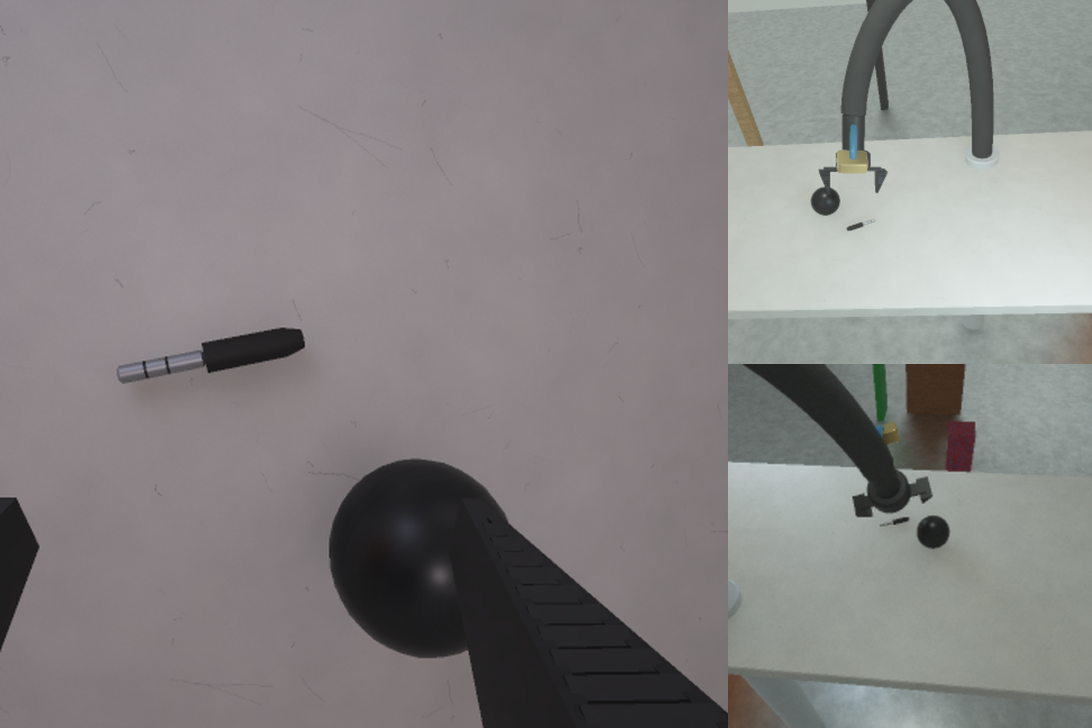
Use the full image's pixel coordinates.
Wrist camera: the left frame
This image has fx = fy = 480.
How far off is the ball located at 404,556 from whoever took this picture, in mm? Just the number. 149
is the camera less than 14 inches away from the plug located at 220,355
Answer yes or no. yes
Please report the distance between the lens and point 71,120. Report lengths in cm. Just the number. 15.2
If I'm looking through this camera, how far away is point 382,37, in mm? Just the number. 183
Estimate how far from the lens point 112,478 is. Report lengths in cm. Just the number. 17.1
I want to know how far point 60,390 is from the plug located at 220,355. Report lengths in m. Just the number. 0.057
